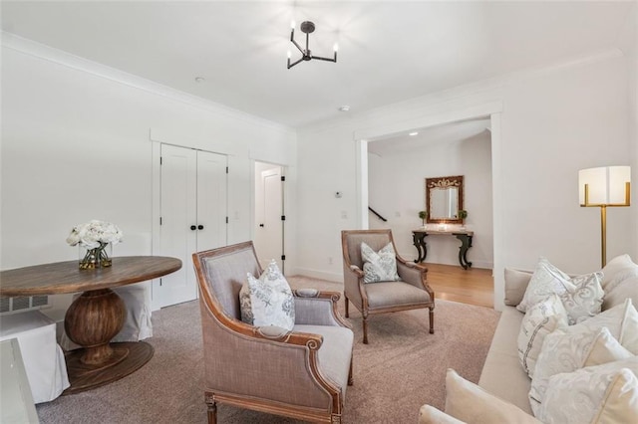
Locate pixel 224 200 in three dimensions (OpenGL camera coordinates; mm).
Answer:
(-1366, 166, -4125)

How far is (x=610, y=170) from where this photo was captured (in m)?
2.23

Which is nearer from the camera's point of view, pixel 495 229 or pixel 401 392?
pixel 401 392

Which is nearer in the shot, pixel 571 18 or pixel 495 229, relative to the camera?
pixel 571 18

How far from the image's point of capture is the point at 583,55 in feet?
9.11

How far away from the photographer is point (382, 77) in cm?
323

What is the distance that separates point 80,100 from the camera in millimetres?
2863

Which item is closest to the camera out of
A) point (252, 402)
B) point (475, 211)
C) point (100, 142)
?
point (252, 402)

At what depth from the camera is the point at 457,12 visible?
2.19 m

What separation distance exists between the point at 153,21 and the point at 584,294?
337cm

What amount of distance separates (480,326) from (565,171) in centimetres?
183

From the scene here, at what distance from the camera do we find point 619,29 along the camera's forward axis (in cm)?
240

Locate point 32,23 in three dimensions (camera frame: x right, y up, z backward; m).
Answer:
(-2.31, 1.52, -2.29)

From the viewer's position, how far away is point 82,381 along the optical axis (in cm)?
196

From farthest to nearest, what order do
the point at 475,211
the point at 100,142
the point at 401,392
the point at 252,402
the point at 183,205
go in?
1. the point at 475,211
2. the point at 183,205
3. the point at 100,142
4. the point at 401,392
5. the point at 252,402

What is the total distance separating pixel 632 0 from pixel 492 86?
1.27m

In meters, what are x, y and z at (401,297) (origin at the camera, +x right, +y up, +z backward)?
(0.74, -0.77, -2.57)

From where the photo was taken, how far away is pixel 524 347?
1.21 meters

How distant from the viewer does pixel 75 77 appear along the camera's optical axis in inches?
111

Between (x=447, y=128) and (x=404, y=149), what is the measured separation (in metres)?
1.42

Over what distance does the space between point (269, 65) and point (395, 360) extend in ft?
9.80

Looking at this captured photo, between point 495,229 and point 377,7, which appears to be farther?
point 495,229

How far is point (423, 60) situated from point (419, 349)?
9.00ft
